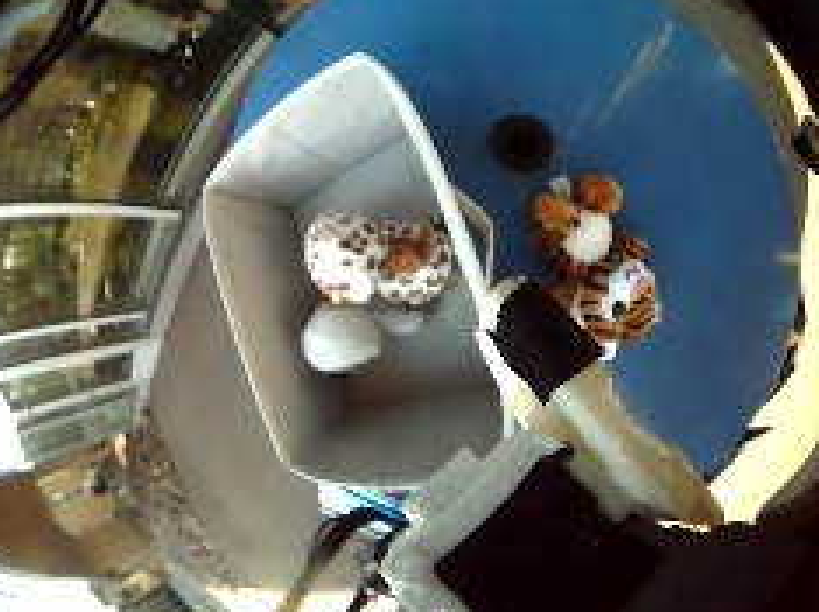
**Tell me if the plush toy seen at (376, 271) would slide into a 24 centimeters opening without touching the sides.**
Yep.

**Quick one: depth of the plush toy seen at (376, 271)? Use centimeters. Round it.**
24 centimeters.

